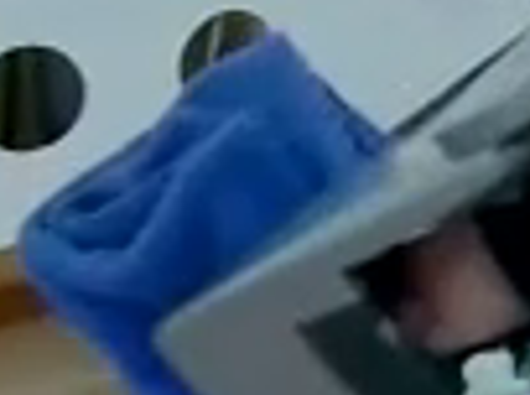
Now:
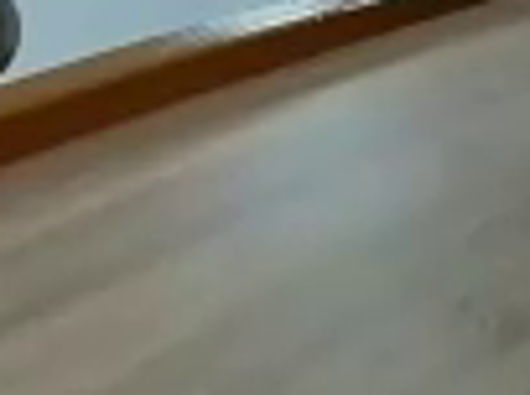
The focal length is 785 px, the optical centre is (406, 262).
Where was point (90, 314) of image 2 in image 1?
out of view
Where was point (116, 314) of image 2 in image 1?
out of view
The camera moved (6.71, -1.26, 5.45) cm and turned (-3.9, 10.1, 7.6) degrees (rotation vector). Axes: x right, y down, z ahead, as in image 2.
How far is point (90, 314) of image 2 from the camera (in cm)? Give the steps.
In image 1: out of view, so can't triangulate
Depth ≈ 14.8 cm
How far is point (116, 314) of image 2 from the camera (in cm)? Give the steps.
In image 1: out of view, so can't triangulate
Depth ≈ 14.9 cm
